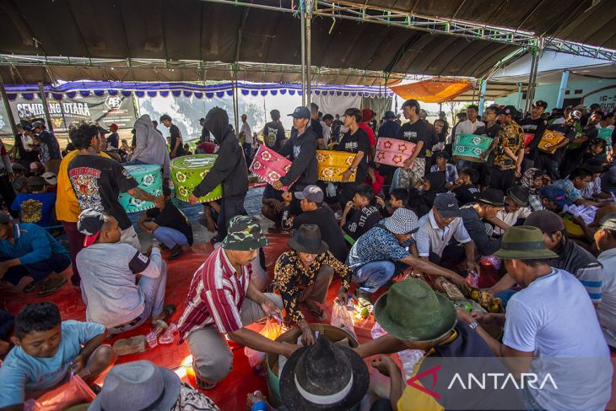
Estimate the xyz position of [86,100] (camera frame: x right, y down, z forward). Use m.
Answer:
(-9.03, -4.27, 13.21)

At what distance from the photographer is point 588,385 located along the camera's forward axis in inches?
63.1

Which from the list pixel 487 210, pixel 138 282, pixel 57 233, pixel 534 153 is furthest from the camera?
pixel 534 153

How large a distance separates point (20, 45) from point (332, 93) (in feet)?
37.5

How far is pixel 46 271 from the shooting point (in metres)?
3.41

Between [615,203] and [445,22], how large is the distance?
4.27 meters

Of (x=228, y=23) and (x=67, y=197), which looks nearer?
(x=67, y=197)

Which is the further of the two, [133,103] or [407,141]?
[133,103]

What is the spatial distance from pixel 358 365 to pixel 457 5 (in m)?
6.72

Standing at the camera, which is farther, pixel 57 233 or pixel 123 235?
pixel 57 233

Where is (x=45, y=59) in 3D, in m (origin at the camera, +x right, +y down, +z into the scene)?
(-5.84, -3.24, 7.20)

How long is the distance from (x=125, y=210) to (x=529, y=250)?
143 inches

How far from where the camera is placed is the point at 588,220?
449cm

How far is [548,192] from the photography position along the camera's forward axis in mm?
4598

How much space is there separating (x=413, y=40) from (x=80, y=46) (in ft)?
26.3

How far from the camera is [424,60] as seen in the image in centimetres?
1034

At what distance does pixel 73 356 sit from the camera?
202 cm

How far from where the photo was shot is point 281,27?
7.69 meters

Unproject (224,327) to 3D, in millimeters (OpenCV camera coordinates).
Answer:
(-519, 757, 2004)

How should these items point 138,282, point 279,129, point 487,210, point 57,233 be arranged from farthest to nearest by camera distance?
1. point 279,129
2. point 57,233
3. point 487,210
4. point 138,282

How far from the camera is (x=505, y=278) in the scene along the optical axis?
3000 mm

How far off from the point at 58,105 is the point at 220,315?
15164 millimetres

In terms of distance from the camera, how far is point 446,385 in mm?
1331
